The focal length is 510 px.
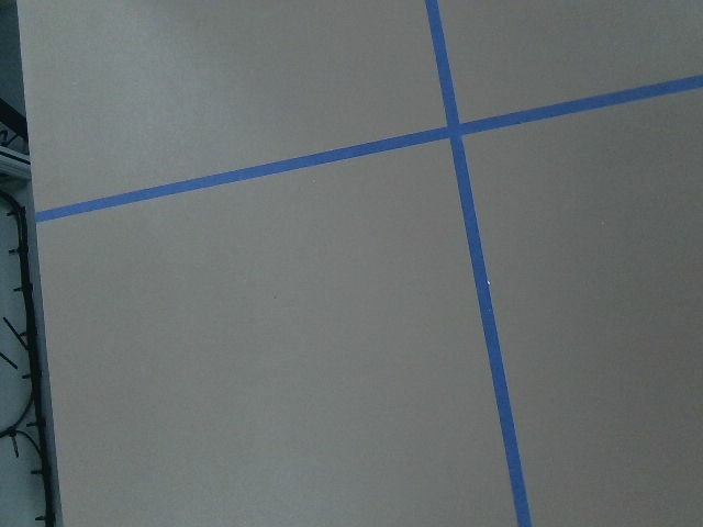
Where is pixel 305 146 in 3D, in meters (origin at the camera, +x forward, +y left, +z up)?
(0.444, 0.040, 0.104)

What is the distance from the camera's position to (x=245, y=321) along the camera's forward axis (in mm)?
442

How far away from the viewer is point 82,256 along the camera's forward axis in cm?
47.2

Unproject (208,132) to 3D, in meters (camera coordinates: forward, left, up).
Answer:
(0.460, 0.129, 0.120)

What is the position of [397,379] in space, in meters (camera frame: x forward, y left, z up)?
(0.417, -0.037, -0.093)

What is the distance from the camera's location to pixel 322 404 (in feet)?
1.397

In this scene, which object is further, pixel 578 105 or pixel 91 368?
pixel 91 368

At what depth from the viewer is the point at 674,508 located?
0.376 meters

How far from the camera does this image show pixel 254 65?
0.457 m

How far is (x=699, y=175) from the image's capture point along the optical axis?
0.389 metres

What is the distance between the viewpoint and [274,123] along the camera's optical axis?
450mm

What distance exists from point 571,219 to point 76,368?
0.450 metres

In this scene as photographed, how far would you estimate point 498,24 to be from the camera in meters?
0.423

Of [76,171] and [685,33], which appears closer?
[685,33]

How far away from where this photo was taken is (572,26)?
0.412m

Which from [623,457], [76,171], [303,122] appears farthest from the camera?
[76,171]

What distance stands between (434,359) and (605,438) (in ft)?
0.461

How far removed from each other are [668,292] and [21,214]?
1.448m

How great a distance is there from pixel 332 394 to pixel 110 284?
0.227 metres

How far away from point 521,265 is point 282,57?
0.273 metres

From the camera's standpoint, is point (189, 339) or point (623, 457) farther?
point (189, 339)

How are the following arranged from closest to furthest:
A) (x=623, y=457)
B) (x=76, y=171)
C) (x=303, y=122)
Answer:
(x=623, y=457), (x=303, y=122), (x=76, y=171)

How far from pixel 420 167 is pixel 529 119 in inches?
3.77
